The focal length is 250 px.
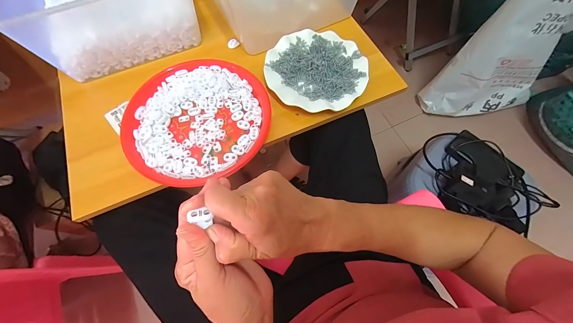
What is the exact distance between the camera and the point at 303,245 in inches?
9.01

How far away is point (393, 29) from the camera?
1.036 m

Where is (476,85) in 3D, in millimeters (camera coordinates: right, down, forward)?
(615, -245, 812)

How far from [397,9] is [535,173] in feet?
2.618

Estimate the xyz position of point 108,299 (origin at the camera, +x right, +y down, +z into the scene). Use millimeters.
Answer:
(-552, 426, 775)

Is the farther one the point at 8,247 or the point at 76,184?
the point at 8,247

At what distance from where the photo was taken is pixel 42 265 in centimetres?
50.8

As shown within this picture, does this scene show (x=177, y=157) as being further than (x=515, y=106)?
No

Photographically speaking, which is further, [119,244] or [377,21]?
[377,21]

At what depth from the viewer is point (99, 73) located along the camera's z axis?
18.20 inches

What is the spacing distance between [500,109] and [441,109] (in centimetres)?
21.5

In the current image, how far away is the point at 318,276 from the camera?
46.9 cm

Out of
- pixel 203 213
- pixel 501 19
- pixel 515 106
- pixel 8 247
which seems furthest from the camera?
pixel 515 106

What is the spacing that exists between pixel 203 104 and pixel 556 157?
1.139 metres

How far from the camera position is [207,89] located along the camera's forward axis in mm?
444

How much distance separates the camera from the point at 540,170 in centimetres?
90.3

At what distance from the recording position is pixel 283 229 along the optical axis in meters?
0.214

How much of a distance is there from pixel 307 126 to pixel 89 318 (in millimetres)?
871

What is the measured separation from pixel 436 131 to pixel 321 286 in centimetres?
78.3

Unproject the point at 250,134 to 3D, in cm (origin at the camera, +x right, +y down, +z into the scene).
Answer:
(-5.9, -4.4, 41.4)

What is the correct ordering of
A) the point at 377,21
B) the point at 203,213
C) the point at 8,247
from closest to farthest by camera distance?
1. the point at 203,213
2. the point at 8,247
3. the point at 377,21

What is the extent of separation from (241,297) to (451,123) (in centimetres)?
101.6

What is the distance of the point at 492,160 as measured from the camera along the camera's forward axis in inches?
21.76
